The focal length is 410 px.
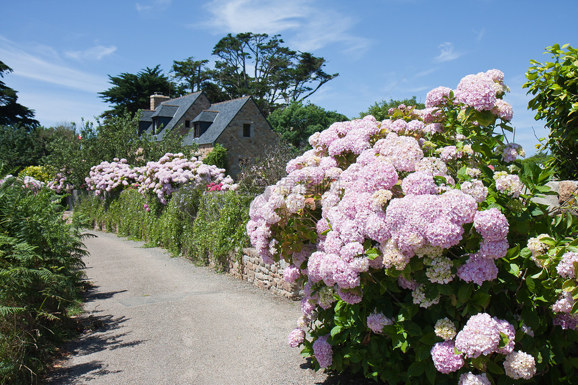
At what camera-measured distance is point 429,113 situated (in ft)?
13.2

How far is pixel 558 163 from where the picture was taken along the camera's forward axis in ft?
16.5

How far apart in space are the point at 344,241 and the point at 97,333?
4320 millimetres

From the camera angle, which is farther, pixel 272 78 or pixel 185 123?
pixel 272 78

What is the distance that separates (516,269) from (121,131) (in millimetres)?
20207

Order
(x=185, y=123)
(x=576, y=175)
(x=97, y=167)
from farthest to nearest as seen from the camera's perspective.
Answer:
(x=185, y=123), (x=97, y=167), (x=576, y=175)

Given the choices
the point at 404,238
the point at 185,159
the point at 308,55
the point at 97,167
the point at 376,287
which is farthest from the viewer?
the point at 308,55

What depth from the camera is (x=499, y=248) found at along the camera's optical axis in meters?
2.65

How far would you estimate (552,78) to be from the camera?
14.8ft

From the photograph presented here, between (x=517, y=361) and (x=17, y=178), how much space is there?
6.68 metres

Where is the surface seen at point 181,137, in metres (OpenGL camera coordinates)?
(-5.54, 2.83, -21.05)

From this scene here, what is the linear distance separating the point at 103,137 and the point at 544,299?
21197mm

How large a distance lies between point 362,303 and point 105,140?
65.1 ft

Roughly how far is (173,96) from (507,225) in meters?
55.0

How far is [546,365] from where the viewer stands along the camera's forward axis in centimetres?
290

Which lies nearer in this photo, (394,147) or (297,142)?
(394,147)

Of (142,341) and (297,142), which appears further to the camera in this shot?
(297,142)

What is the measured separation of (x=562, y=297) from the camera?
8.58ft

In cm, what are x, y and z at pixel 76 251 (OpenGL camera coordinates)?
(-331, -92, -638)

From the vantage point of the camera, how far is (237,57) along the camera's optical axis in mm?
54844

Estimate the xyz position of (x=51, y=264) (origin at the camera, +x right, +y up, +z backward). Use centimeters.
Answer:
(-327, -99, -563)

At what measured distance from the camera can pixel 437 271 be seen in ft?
9.07

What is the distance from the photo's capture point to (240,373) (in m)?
4.35
